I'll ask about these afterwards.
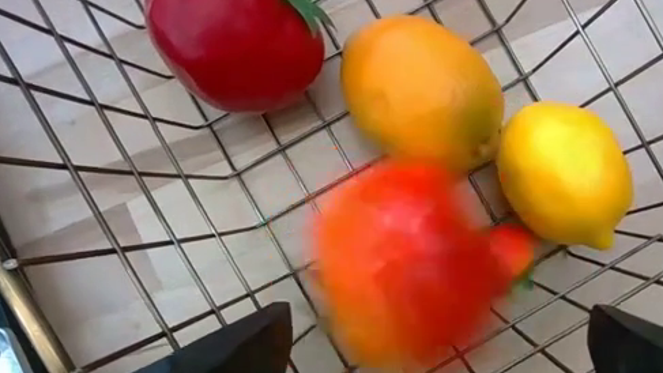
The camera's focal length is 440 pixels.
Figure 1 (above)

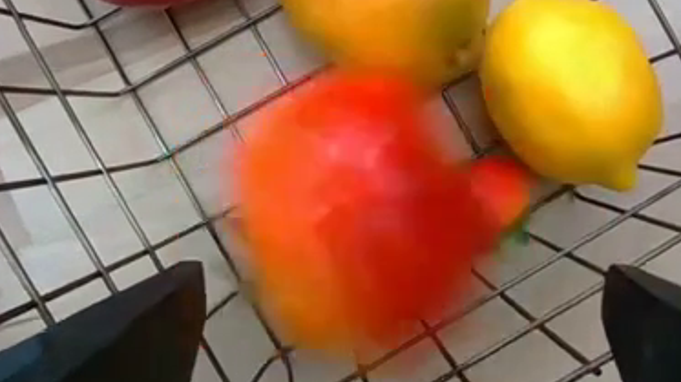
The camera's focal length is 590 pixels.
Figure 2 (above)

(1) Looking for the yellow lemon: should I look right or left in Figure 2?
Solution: right
